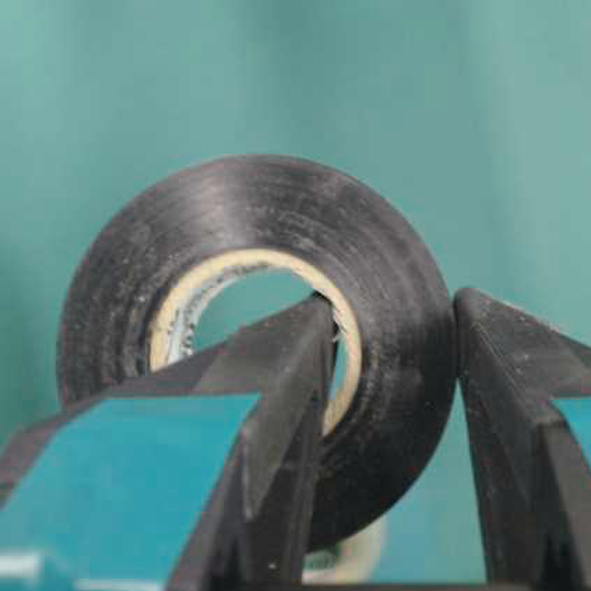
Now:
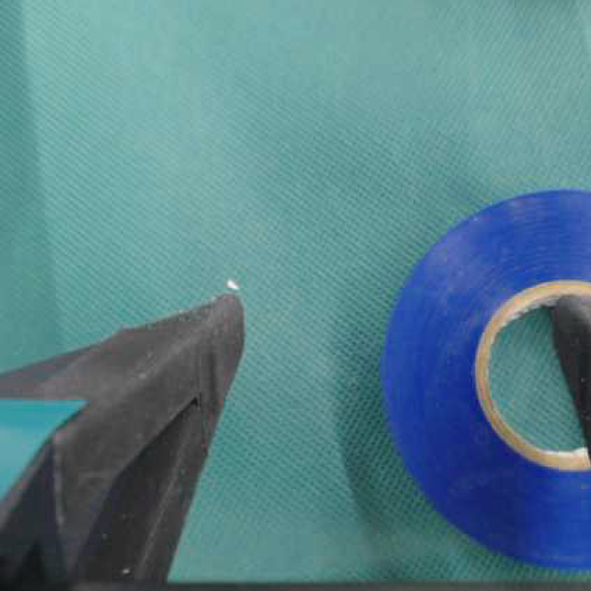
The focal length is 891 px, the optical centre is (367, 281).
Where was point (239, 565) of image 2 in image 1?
out of view
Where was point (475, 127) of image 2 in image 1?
out of view
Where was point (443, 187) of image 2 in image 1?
out of view
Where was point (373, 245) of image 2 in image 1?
out of view
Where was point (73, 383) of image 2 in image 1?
on the gripper
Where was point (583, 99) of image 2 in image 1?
out of view
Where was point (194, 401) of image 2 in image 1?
on the gripper
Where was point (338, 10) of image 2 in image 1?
out of view
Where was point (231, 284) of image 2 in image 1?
out of view
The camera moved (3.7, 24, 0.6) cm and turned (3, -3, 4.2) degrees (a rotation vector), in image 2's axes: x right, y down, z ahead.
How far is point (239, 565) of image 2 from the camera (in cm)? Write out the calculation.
Match in image 1: out of view, so can't triangulate
Depth by eye ≈ 19.2 cm
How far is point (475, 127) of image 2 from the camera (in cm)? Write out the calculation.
Match in image 1: out of view, so can't triangulate
Depth by eye ≈ 20.4 cm
